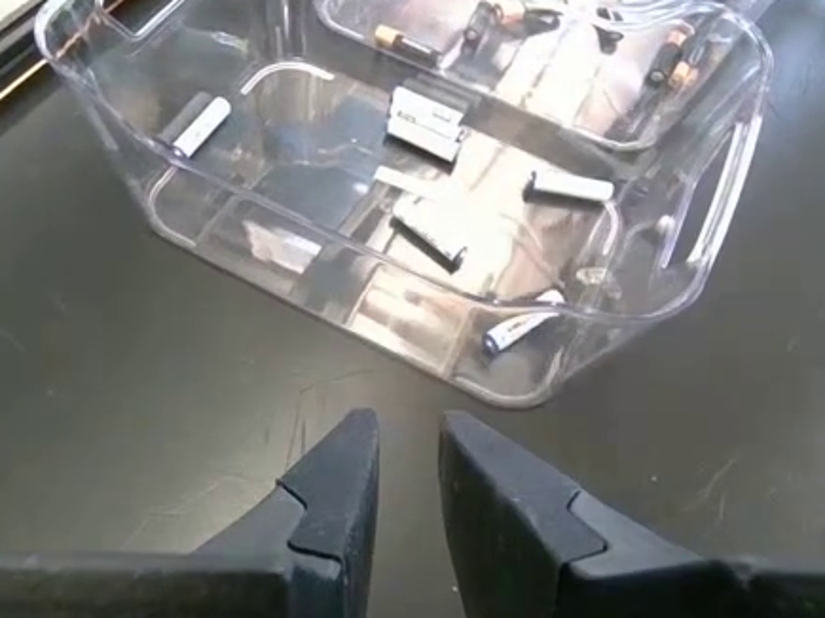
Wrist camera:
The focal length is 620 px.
Q: Tracing a straight line with your finger from the white battery at 207,122 toward the silvery-white battery at 549,181, do you move right or left?
A: right
Q: To shift a zoomed-in viewing window from the silvery-white battery at 549,181 over to the white battery at 207,122, would the window move right or left?
A: left
